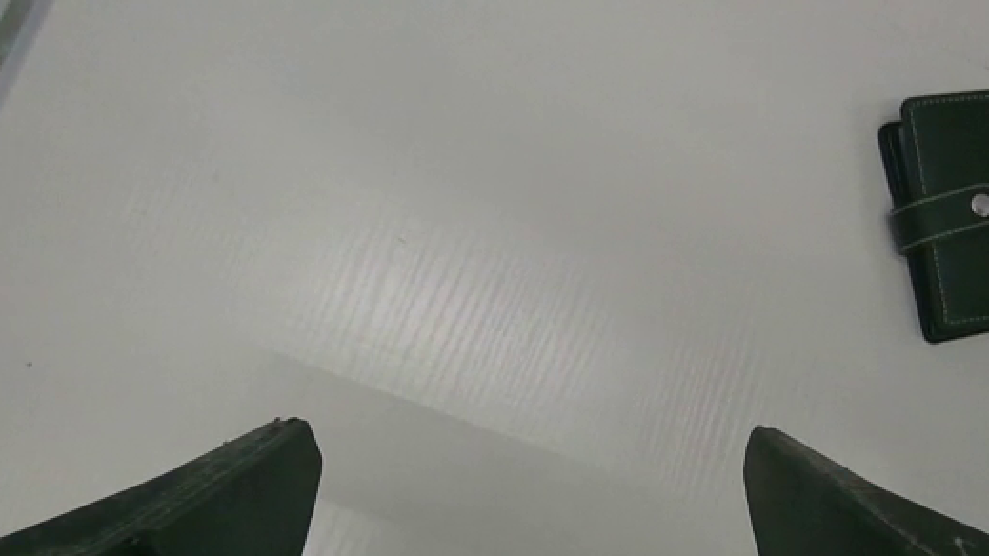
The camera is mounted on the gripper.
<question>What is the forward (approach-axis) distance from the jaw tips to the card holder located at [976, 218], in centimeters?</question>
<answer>Around 16.5 cm to go.</answer>
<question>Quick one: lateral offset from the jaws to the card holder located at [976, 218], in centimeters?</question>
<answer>Just about 19.3 cm to the right.</answer>
